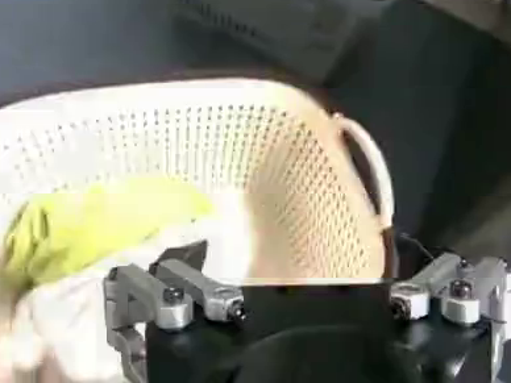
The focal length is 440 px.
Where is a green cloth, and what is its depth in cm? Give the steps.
Position in the image: (79, 225)
Endpoints: (85, 188), (112, 251)
Span in pixels = √((112 - 85)² + (251 - 188)²) = 69 px
Real span ≈ 7.5 cm
Distance = focal length · real span / span in pixels = 440 · 7.5 / 69 = 47.8 cm
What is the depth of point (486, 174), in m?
0.506
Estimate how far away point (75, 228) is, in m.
0.440
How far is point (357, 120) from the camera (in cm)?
74.3
